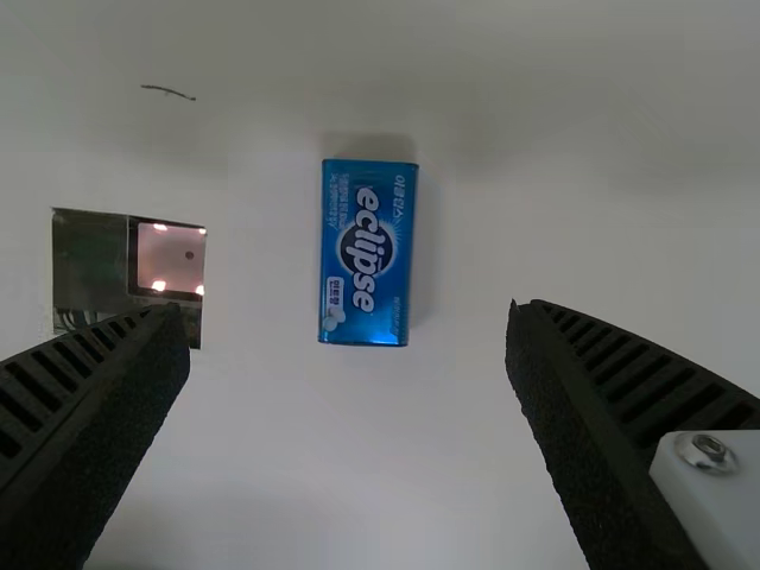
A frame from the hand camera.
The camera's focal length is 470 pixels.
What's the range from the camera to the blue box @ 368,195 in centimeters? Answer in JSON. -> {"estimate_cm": 18.7}
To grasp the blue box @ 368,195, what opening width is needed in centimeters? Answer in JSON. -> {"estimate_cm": 3.6}
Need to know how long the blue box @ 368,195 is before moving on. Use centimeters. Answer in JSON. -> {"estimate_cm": 7.5}
